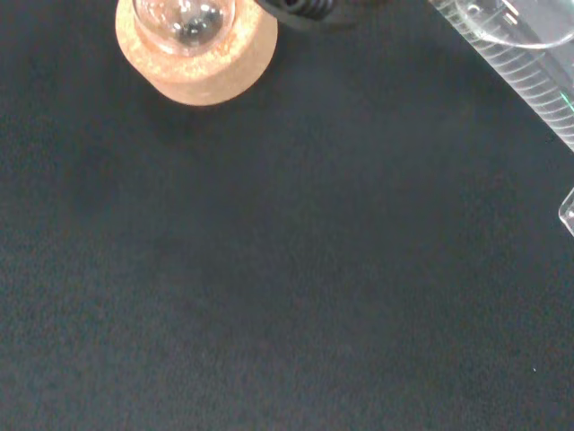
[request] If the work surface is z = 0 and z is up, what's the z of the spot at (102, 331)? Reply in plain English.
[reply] Its height is 0.00 meters.
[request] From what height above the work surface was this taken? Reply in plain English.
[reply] The camera is at 0.26 meters.
